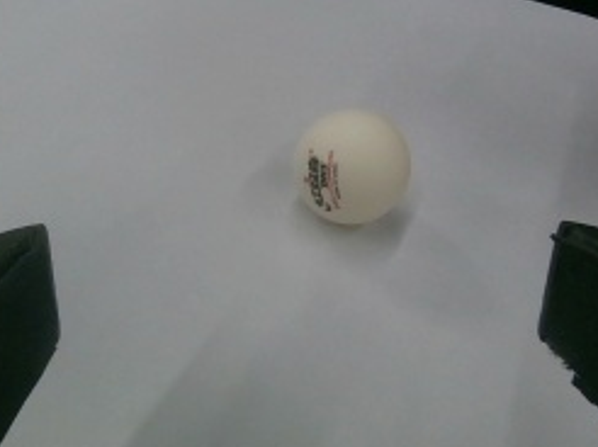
Measure the width of the white table tennis ball at pixel (351, 151) from the image. (Unit: m) Answer in JSON. Answer: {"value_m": 0.037}
